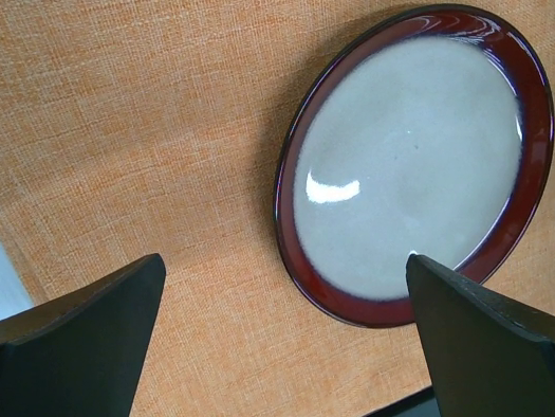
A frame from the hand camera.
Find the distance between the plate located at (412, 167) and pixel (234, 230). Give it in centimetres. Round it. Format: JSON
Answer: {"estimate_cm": 12}
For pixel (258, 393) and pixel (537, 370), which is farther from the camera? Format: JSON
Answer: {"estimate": "pixel (258, 393)"}
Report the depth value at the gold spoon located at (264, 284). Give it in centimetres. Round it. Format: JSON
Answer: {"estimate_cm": null}
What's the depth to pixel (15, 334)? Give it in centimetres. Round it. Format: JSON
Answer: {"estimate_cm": 8}
